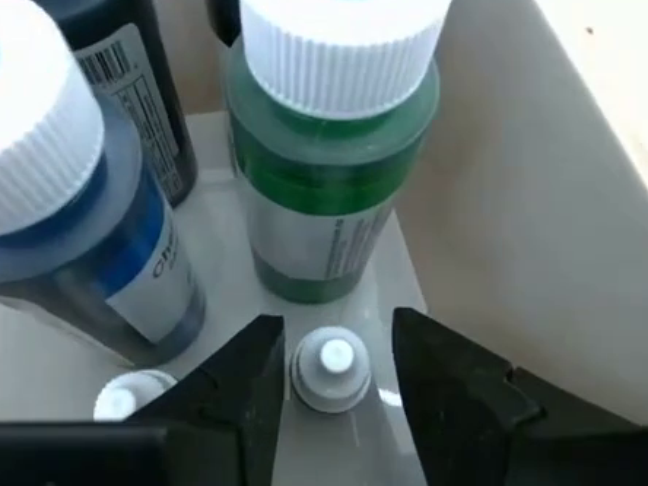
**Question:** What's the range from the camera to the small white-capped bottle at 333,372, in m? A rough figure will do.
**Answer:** Close to 0.11 metres.

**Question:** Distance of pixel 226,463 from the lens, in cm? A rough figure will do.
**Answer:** It's about 5 centimetres away.

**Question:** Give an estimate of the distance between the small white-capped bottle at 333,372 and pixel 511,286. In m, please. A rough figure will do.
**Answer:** Approximately 0.04 metres.

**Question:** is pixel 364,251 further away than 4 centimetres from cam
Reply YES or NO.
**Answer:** YES

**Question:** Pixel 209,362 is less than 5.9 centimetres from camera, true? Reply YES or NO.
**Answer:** NO

